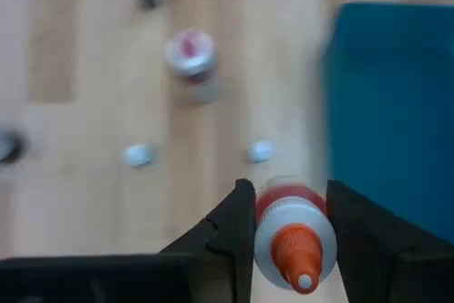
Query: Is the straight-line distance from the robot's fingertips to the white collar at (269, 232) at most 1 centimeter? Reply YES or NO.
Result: NO
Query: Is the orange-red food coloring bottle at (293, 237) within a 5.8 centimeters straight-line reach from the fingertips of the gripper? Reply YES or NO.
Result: YES
